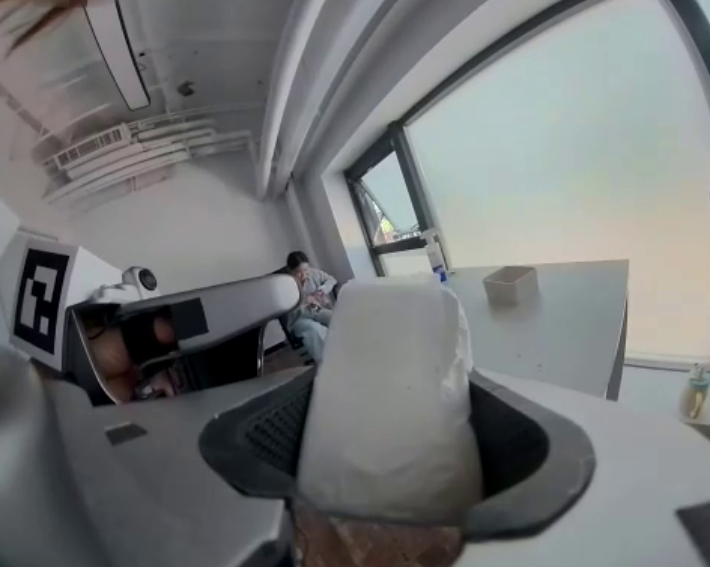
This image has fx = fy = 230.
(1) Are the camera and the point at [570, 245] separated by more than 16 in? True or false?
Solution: True
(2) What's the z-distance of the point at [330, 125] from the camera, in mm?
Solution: 1557 mm
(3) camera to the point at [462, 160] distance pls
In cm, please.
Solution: 110.3 cm
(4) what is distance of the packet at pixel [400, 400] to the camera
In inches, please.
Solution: 3.4 in
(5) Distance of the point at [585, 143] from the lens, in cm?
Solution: 52.6 cm
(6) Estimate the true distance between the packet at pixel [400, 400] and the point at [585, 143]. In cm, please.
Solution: 116.9 cm
